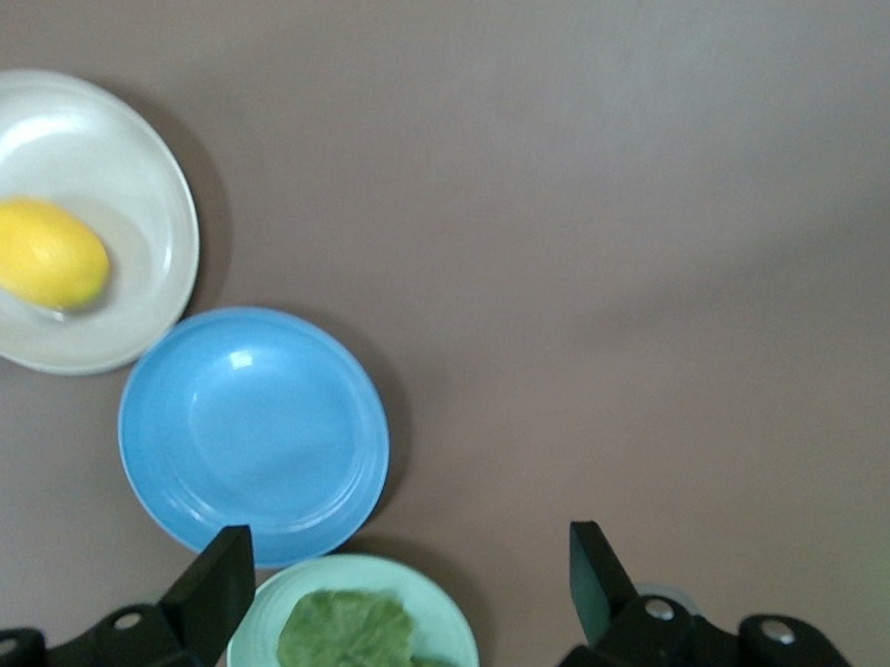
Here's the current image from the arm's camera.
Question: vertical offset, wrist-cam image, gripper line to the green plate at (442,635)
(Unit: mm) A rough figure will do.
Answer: down by 207

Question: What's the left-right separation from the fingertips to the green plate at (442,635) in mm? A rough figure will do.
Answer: right by 9

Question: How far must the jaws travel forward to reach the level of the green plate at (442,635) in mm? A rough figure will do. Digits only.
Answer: 238

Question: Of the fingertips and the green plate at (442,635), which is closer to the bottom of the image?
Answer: the green plate at (442,635)

